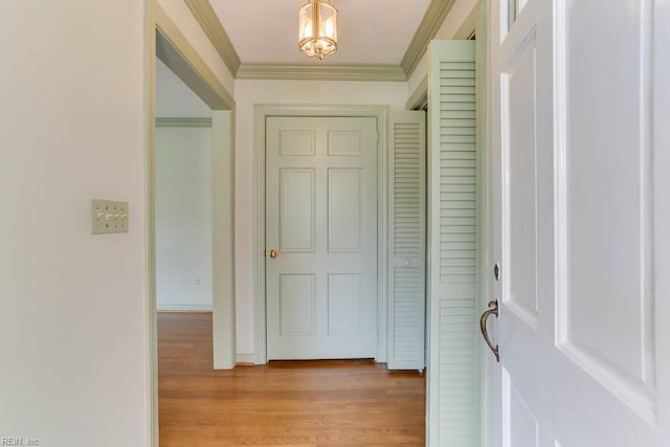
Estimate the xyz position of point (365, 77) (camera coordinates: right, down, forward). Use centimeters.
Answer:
(26, -123, 264)

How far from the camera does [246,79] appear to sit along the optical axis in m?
2.64

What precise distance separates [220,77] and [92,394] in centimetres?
205

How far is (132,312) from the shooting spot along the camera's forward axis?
125 cm

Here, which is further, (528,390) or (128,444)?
(128,444)

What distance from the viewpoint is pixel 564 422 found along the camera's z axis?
1.91 feet

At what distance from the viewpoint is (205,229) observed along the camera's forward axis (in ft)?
13.5

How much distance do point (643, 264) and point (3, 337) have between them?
130 cm

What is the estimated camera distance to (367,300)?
2.74 meters

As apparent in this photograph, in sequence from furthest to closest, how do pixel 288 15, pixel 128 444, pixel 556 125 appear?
pixel 288 15 → pixel 128 444 → pixel 556 125

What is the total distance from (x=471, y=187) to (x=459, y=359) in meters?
0.78

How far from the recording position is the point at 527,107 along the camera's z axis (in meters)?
0.74

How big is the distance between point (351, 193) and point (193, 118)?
102 inches

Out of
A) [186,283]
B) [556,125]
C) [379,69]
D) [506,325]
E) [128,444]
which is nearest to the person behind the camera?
[556,125]

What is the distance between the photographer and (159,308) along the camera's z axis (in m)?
4.14

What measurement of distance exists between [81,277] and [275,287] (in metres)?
1.76

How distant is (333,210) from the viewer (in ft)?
8.87

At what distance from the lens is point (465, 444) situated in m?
1.41

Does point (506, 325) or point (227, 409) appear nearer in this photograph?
point (506, 325)

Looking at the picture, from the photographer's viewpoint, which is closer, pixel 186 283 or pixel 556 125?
pixel 556 125

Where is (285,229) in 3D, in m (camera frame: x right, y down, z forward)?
(-0.43, 0.05, 2.70)

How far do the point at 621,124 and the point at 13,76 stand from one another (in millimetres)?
1290

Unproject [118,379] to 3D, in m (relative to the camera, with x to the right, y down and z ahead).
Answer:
(-0.82, 0.59, 1.18)
